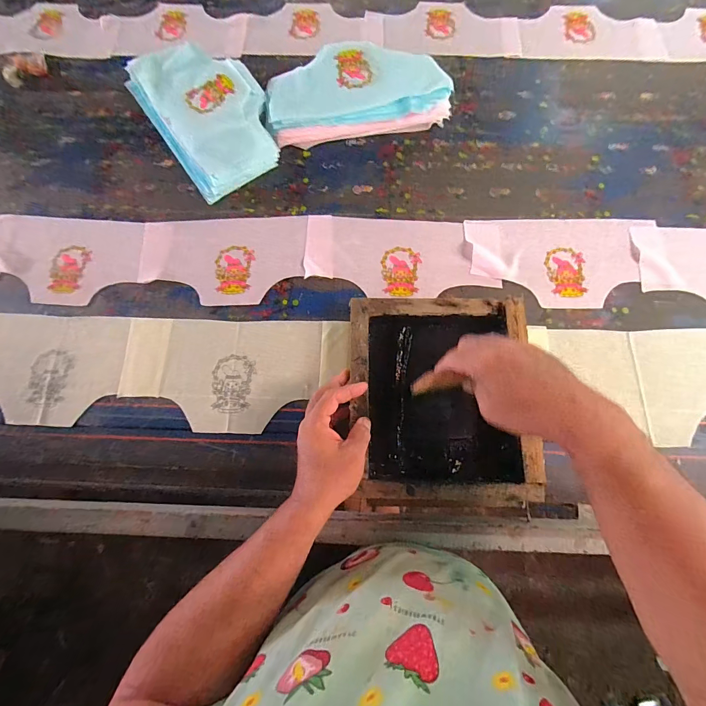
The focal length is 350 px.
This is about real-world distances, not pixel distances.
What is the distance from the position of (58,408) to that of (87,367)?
0.221 feet

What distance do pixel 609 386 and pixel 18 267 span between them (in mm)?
922

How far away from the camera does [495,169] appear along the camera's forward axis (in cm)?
60.4

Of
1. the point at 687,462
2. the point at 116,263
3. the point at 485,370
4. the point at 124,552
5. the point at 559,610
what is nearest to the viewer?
the point at 485,370

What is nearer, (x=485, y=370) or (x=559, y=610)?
(x=485, y=370)

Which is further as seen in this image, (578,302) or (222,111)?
(222,111)

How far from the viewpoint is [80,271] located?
563 millimetres

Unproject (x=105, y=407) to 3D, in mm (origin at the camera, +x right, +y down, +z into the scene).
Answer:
(-357, 79, 509)

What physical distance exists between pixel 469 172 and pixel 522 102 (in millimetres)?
182

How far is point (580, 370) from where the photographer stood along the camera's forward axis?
507mm

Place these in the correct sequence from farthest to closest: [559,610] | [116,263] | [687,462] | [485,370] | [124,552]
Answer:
[124,552], [559,610], [116,263], [687,462], [485,370]

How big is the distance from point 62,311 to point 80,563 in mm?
1246

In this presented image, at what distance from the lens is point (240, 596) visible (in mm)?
351

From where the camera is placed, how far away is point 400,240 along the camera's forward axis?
0.568m

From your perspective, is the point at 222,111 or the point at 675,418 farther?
the point at 222,111

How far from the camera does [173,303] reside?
549mm

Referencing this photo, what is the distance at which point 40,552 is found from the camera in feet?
4.256

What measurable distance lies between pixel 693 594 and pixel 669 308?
43.2 cm

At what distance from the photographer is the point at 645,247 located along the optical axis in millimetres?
552

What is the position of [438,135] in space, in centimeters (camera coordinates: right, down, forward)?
(15.0, -38.0, 61.8)

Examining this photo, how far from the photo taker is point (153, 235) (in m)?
0.579

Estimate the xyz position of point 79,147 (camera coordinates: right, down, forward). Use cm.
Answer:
(-49.0, -36.8, 63.3)

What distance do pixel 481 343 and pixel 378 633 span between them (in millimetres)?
283
